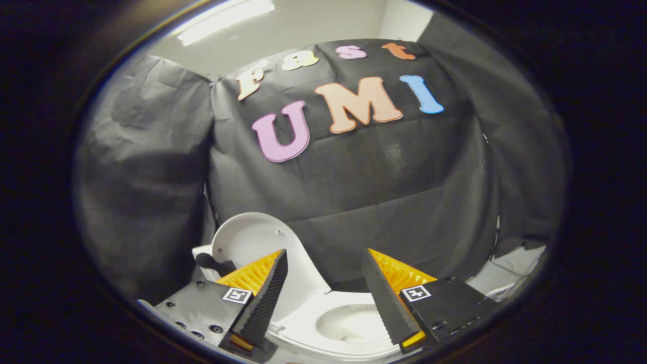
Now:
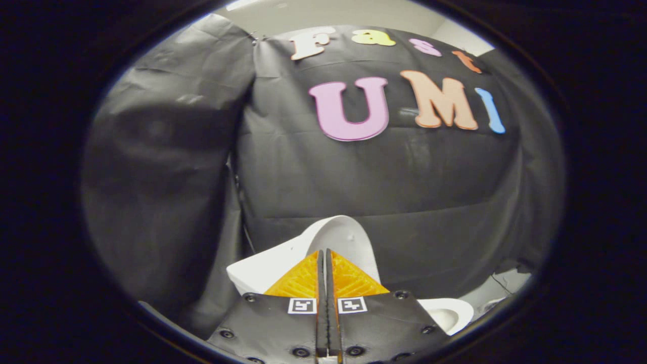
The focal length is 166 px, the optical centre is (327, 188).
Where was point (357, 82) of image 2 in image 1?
[283, 110]
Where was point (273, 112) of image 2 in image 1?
[230, 149]
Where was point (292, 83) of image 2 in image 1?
[241, 120]
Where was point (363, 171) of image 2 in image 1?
[297, 182]
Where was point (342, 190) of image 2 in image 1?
[285, 201]
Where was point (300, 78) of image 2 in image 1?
[245, 115]
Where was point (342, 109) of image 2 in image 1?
[276, 136]
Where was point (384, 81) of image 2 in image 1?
[302, 103]
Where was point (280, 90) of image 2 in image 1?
[233, 129]
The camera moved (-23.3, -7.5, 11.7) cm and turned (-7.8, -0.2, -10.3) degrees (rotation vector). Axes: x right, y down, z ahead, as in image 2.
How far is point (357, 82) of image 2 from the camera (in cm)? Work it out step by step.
Same point in image 1: (283, 110)
Lens distortion: too large to triangulate
Estimated depth: about 50.6 cm
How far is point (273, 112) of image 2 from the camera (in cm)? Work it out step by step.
Same point in image 1: (230, 149)
Lens distortion: too large to triangulate
Estimated depth: about 58.9 cm
